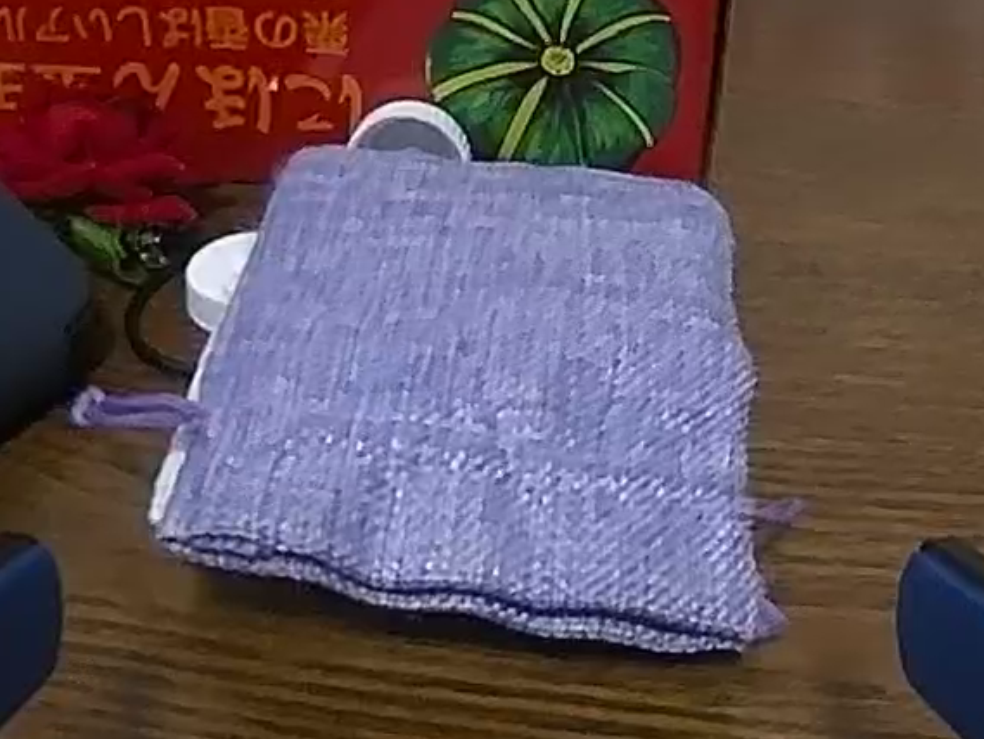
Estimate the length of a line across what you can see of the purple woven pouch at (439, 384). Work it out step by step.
Physical size: about 9.5 cm
Edges: (208, 354), (746, 426)
Size in the image = sqrt((746 - 208)^2 + (426 - 354)^2) = 543 px
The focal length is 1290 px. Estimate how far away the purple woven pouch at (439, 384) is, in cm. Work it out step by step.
Distance from the camera = focal length * physical size / size in the image = 1290 * 9.5 / 543 = 22.6 cm
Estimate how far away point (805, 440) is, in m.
0.247
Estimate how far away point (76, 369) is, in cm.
25.4
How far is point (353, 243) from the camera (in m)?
0.252
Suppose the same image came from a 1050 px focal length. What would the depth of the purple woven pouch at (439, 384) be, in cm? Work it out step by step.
Distance from the camera = focal length * physical size / size in the image = 1050 * 9.5 / 543 = 18.4 cm
